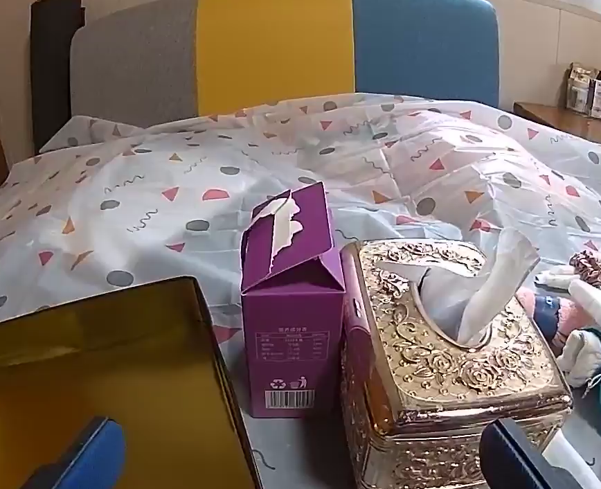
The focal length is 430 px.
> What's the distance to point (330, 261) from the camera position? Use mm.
It's about 237 millimetres away.
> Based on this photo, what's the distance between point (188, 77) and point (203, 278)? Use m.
About 0.740 metres apart.
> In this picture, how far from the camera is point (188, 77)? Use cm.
About 99.2 centimetres.
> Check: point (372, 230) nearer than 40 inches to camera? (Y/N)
Y
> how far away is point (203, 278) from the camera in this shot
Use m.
0.442 metres, roughly.
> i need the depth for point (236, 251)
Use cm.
49.6 centimetres or so.
